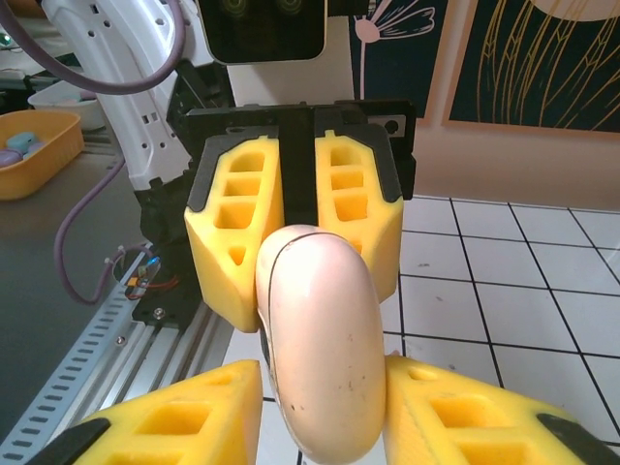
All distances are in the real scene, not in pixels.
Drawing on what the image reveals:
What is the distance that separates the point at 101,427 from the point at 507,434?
0.209 ft

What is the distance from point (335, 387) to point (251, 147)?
0.085 meters

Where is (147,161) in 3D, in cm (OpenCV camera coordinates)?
(-16.7, -7.7, 39.2)

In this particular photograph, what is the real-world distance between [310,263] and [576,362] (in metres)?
0.474

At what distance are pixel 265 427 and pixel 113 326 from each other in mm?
219

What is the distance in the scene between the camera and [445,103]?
654 millimetres

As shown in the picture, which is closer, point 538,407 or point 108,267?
point 538,407

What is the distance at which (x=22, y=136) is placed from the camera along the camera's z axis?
0.770 m

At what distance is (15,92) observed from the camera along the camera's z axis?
3.621ft

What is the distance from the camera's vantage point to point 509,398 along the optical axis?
2.63 inches

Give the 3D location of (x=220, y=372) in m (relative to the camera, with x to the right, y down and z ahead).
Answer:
(-0.019, 0.029, 0.082)

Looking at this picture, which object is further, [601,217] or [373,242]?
[601,217]

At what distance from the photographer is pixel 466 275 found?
1.725 feet

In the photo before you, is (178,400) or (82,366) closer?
(178,400)

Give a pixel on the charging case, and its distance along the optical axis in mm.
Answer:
(321, 329), 74 mm

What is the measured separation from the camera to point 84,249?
556 millimetres

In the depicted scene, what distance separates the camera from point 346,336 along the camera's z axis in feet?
0.243

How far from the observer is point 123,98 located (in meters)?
0.355
